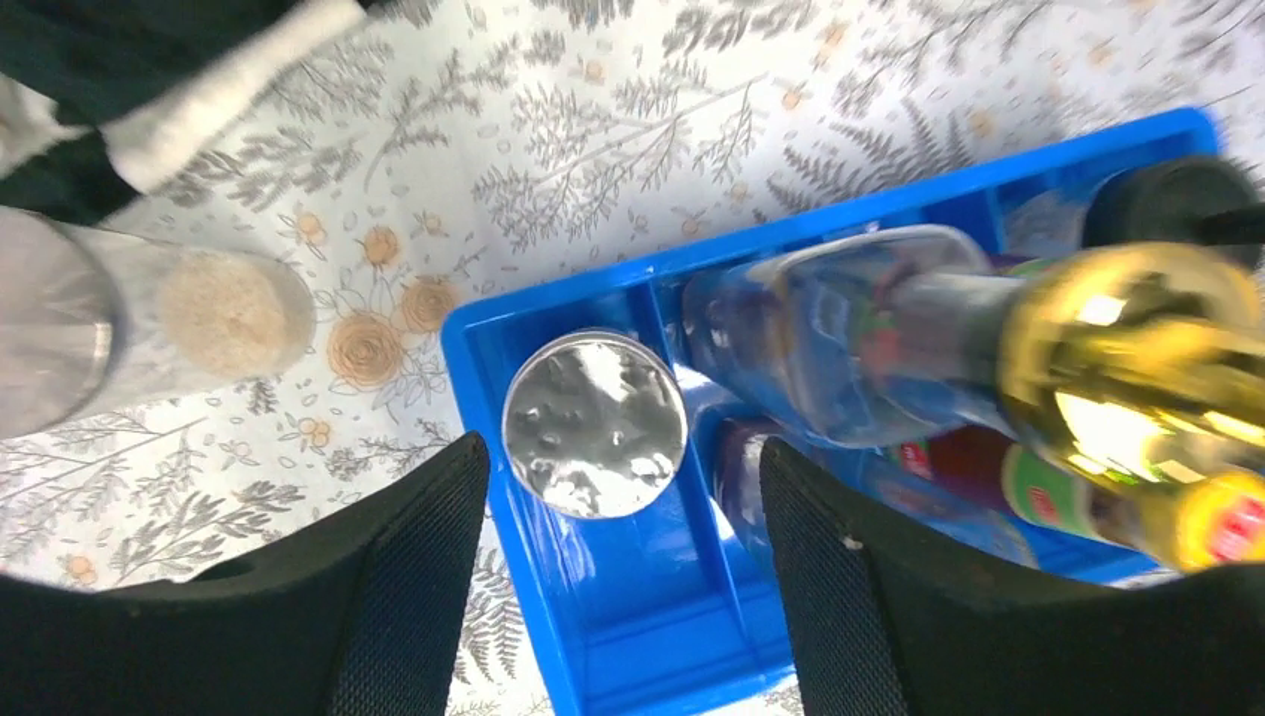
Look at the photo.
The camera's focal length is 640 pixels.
Could you tell me whether the grey-lidded jar would fit into a gap 3 centimeters wide? Answer yes or no. No
How far from the camera would you say the grey-lidded jar is (centimeters)? 19.4 centimeters
